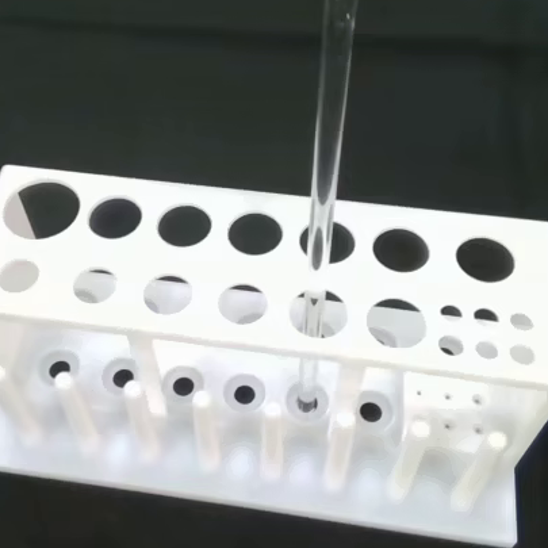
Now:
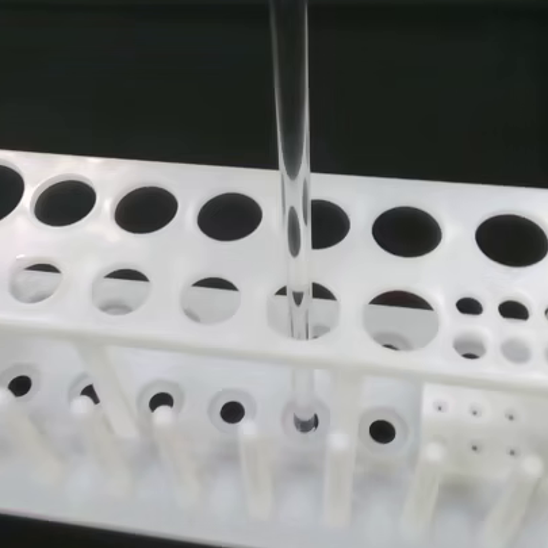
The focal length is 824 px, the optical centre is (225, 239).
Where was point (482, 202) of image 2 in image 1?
[462, 227]
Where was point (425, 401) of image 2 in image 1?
[406, 386]
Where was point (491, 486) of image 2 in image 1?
[461, 457]
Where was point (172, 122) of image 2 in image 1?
[185, 137]
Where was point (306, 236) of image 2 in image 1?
[326, 252]
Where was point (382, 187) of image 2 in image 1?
[381, 212]
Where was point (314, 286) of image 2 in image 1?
[327, 293]
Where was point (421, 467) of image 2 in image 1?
[407, 441]
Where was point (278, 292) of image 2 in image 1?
[297, 298]
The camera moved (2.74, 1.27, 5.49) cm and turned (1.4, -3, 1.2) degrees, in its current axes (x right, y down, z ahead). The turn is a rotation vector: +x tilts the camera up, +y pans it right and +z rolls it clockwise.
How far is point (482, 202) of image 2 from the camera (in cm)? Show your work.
In image 1: (462, 227)
Lens distortion: small
Corrected for the turn = (462, 227) rotated by (-1.4, 3, -1.2) degrees = (509, 242)
Parallax in y = 242 - 202 = 40 px
Pixels from centre = 242 - 239 = 3 px
Depth = (focal length · move down - pixels from centre · move ahead) / parallax = (824 · 1.27 - 3 · 5.49) / 40 = (1046.48 - 16.47) / 40 = 1030.01 / 40 = 25.8 cm
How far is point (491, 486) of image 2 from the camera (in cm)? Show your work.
In image 1: (461, 457)
Lens distortion: small
Corrected for the turn = (461, 457) rotated by (-1.4, 3, -1.2) degrees = (515, 477)
Parallax in x = 515 - 491 = 24 px
Pixels from centre = 515 - 225 = 290 px
Depth = (focal length · move right - pixels from centre · move ahead) / parallax = (824 · 2.74 - 290 · 5.49) / 24 = (2257.76 - 1592.1) / 24 = 665.66 / 24 = 27.7 cm
